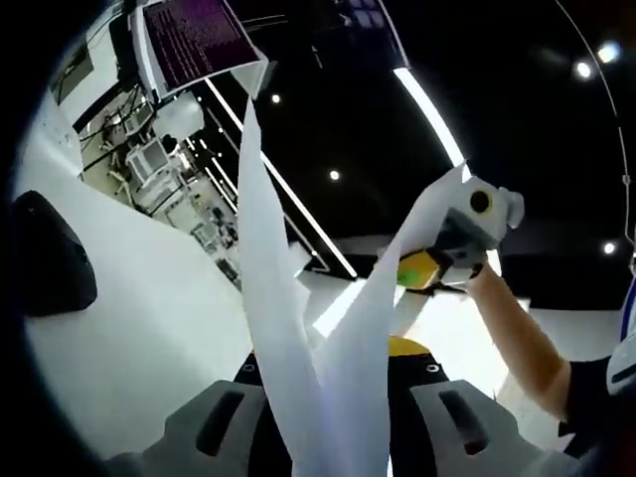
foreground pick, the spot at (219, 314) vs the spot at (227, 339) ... The spot at (227, 339)
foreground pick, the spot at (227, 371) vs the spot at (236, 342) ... The spot at (227, 371)
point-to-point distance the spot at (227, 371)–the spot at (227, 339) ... 0.11 m
